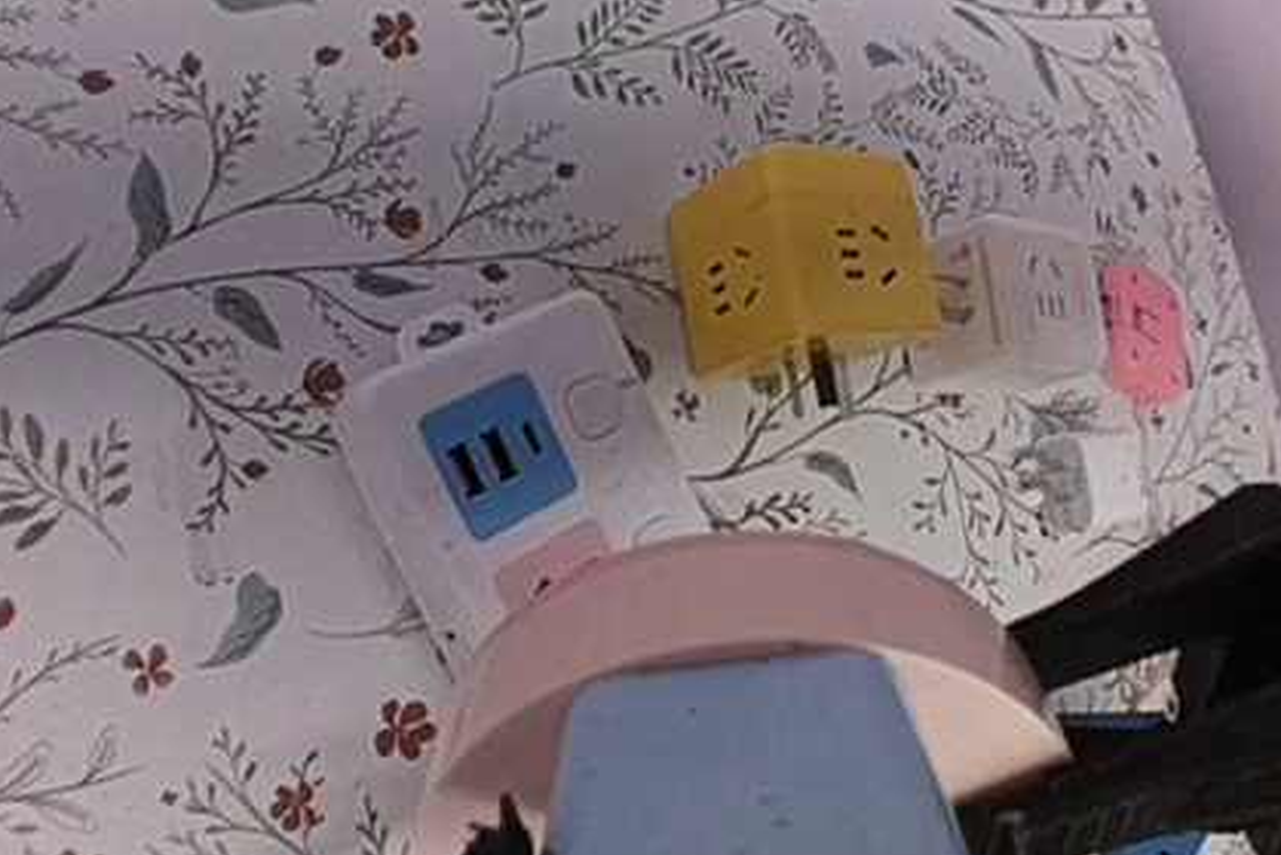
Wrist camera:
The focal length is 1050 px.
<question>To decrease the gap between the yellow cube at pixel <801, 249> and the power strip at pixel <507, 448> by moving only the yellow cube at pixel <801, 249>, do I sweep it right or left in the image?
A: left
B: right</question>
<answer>A: left</answer>
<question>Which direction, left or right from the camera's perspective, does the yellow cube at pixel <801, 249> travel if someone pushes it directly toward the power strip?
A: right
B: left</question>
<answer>B: left</answer>
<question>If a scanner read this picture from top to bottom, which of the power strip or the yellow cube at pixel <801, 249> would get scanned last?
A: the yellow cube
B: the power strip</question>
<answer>B: the power strip</answer>
